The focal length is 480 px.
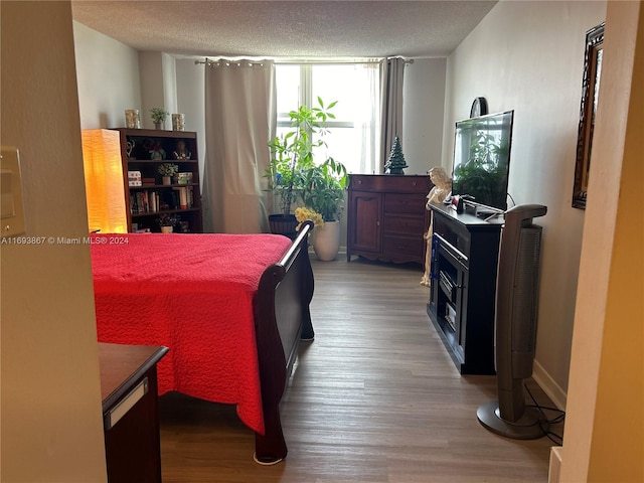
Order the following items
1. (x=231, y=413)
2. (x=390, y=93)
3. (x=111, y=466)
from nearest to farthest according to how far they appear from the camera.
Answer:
1. (x=111, y=466)
2. (x=231, y=413)
3. (x=390, y=93)

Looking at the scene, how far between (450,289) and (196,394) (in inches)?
70.1

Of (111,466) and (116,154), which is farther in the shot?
(116,154)

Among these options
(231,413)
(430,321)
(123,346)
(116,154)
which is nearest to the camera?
(123,346)

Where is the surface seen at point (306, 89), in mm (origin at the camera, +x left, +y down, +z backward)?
(189, -1848, -5820)

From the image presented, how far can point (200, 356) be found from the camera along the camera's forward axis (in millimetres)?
2047

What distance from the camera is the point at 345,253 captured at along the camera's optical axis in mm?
6043

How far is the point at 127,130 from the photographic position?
4566mm

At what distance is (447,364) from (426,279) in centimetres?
180

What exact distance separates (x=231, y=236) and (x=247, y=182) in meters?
2.71

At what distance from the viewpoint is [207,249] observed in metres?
2.78

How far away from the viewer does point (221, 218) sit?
5.90 metres

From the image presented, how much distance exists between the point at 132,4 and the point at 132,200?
184cm

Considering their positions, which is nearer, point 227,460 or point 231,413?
point 227,460

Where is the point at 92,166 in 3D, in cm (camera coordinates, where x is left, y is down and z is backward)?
(197, -64, -411)

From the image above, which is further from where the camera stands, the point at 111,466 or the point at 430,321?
the point at 430,321

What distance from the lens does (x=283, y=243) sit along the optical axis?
3.03 meters

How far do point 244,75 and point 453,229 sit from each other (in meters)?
3.59

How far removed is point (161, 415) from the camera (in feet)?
7.77

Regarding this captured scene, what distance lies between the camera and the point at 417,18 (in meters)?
4.01

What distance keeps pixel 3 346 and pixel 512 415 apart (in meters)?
2.21

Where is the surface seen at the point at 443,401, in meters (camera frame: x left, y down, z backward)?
(-0.63, 0.83, -2.48)

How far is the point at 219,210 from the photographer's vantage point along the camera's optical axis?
5.89 metres
